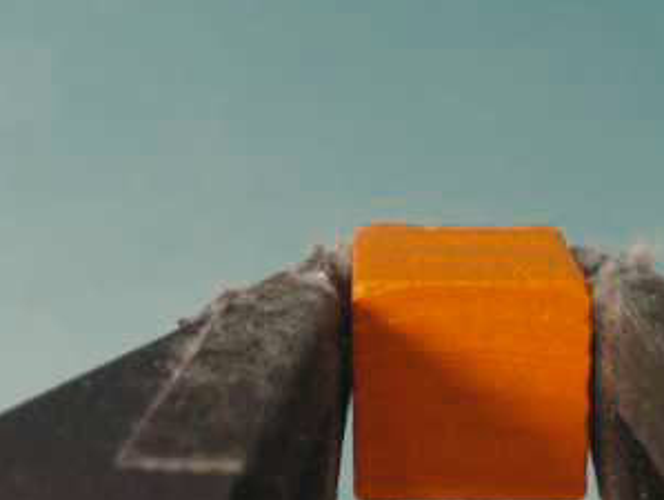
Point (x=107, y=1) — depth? ~32.5 cm
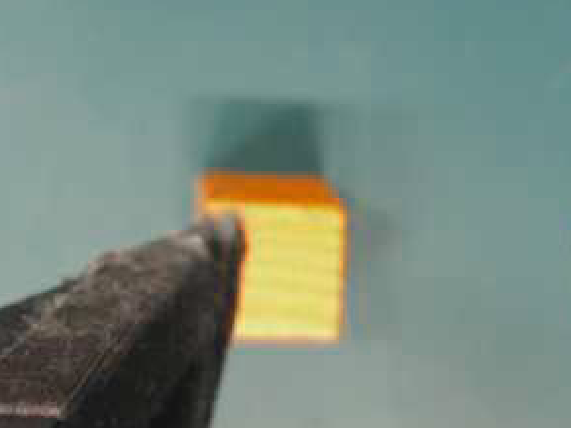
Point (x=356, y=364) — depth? ~26.8 cm
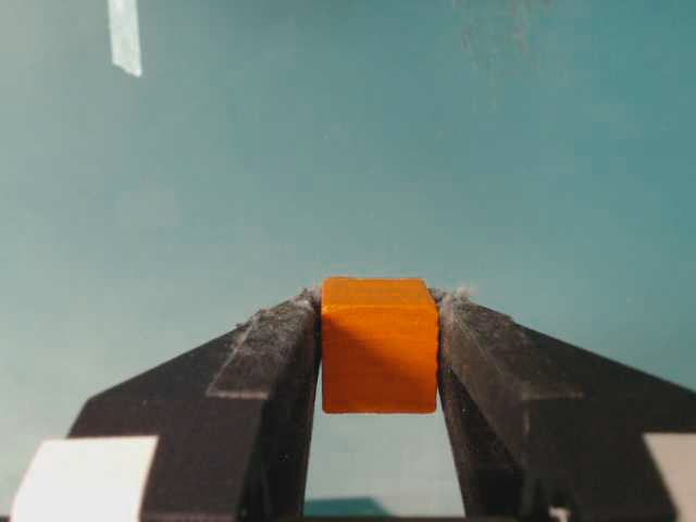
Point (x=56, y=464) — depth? ~7.8 cm
